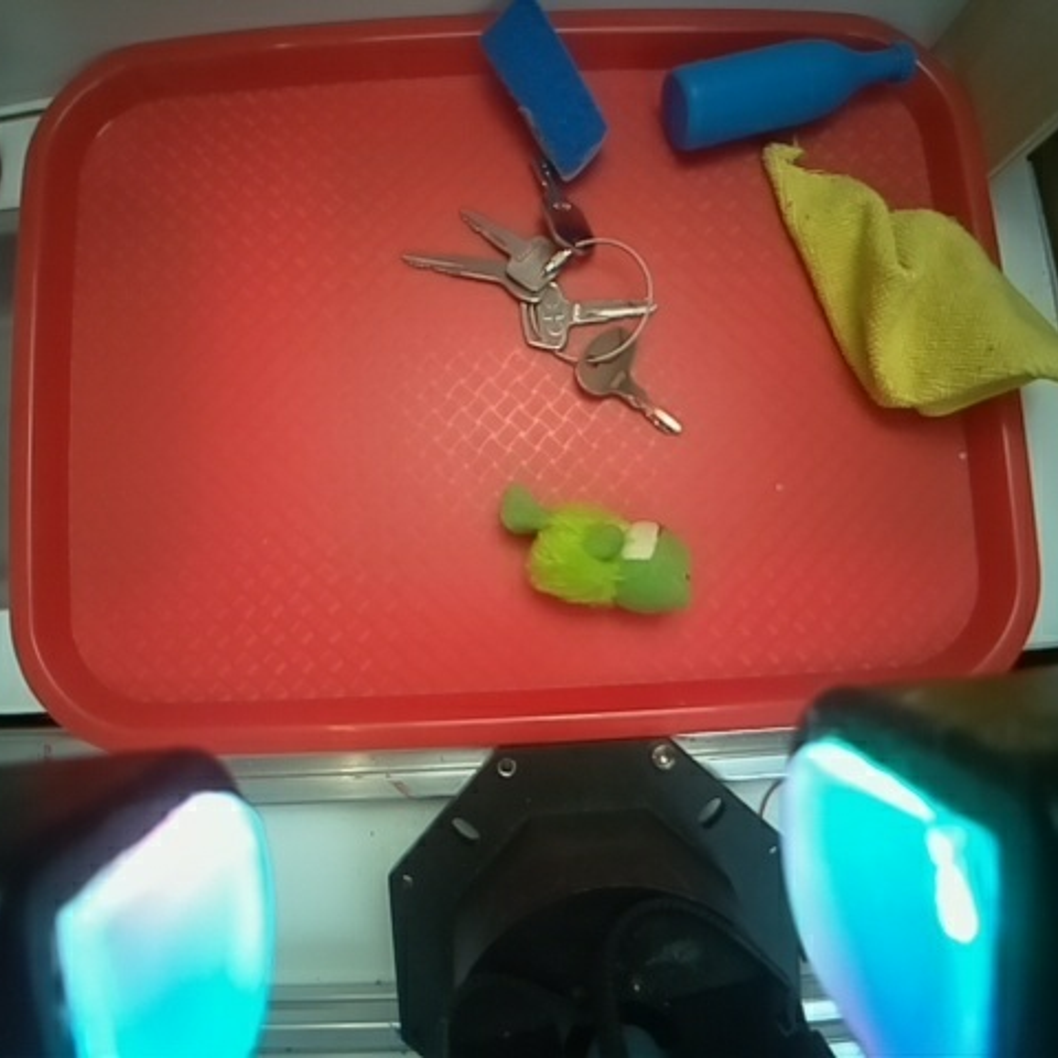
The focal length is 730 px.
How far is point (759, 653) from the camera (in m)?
0.29
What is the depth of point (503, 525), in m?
0.29
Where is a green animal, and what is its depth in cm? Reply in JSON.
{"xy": [594, 556], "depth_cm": 25.3}
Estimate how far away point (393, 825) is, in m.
0.28
